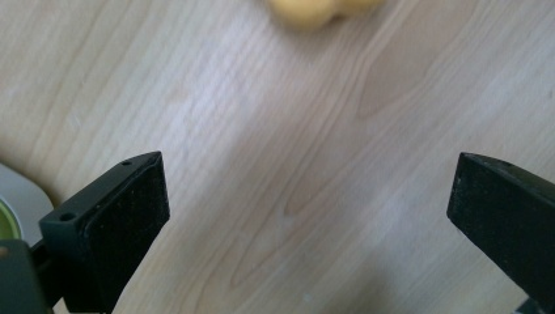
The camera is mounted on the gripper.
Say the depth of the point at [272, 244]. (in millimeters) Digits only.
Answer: 144
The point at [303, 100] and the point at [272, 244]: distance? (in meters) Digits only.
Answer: 0.073
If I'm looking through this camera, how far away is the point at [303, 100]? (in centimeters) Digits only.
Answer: 13.1
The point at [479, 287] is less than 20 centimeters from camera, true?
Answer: Yes.
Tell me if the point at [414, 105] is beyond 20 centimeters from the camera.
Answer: No.
